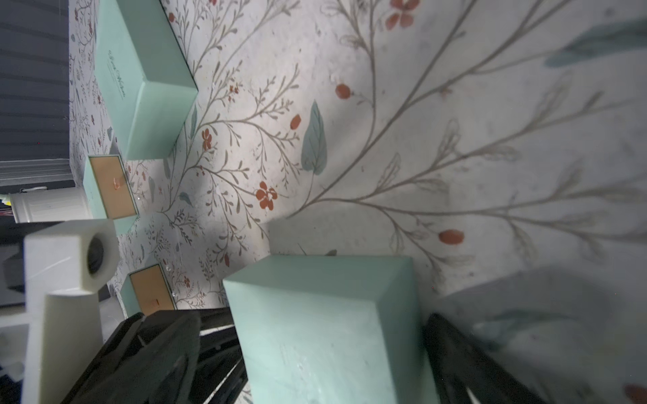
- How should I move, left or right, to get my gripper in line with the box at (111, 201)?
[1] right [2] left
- 2
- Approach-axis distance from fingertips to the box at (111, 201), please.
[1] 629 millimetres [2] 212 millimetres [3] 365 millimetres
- 2
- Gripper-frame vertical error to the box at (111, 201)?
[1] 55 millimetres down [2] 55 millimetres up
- 1
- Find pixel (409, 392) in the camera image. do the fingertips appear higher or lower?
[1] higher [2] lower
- 1
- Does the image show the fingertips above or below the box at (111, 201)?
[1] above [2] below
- 2
